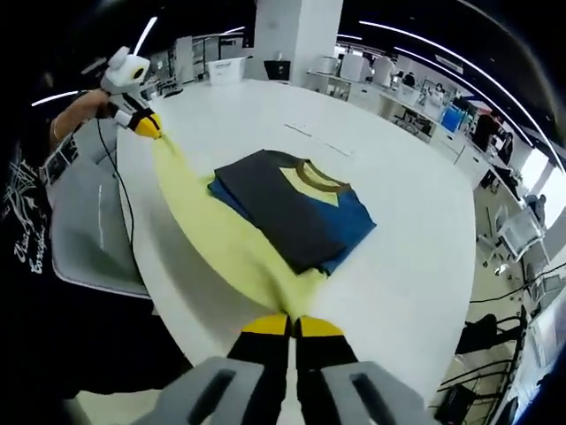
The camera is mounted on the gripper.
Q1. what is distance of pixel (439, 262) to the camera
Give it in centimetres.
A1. around 30.3 centimetres

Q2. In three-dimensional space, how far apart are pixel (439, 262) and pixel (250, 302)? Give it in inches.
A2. around 15.1 inches

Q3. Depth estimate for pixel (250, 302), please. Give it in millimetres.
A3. around 241 millimetres

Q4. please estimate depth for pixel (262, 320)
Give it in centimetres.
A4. around 9.8 centimetres

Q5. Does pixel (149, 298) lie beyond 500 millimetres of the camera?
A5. no

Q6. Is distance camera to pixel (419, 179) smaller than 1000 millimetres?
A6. yes

